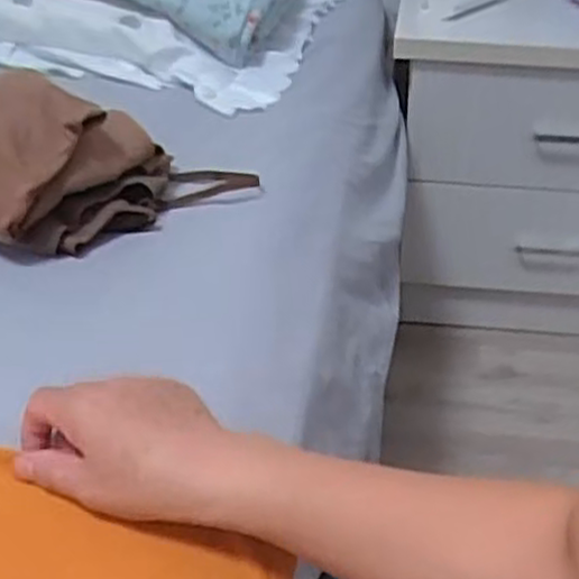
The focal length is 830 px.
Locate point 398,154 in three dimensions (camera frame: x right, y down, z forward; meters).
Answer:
(0.131, -0.162, 0.986)

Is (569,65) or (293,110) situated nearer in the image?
(293,110)

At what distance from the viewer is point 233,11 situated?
91.3 centimetres

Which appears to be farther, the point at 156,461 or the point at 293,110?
the point at 293,110

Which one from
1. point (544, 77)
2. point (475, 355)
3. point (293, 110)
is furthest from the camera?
point (475, 355)

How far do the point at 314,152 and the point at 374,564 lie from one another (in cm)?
49.6

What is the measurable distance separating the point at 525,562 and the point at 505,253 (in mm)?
853

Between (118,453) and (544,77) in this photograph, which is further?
(544,77)

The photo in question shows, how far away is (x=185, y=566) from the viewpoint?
17.55 inches

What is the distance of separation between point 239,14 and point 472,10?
354mm

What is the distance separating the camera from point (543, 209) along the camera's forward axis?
114.6 centimetres

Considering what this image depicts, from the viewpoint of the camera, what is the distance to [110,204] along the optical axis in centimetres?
66.9

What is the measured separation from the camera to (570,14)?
3.657 ft

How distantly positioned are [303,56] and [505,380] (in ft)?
1.901

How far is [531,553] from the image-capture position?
394 millimetres

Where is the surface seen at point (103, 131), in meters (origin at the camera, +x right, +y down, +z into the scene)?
(-0.141, -0.121, 0.649)

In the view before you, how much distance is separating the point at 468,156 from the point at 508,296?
10.43 inches

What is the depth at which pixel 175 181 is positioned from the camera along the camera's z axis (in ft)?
2.414

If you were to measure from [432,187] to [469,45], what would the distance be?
202mm

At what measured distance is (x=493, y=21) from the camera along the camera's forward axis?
3.553 ft

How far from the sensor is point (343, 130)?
0.884m

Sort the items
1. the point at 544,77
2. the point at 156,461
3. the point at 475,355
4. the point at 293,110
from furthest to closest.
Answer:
1. the point at 475,355
2. the point at 544,77
3. the point at 293,110
4. the point at 156,461

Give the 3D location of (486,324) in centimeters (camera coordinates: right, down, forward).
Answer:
(31.4, 5.7, 130.8)
